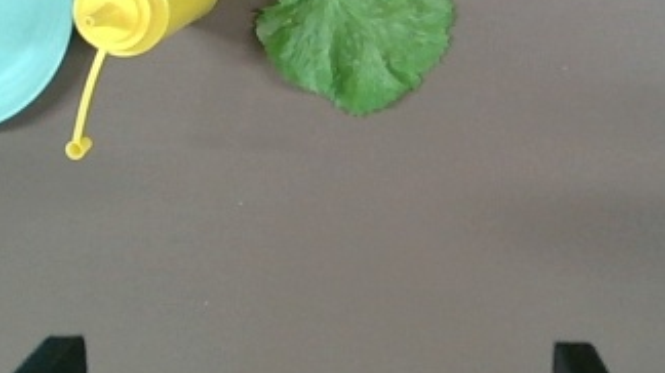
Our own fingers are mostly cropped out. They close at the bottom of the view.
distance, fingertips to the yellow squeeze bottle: 26.1 centimetres
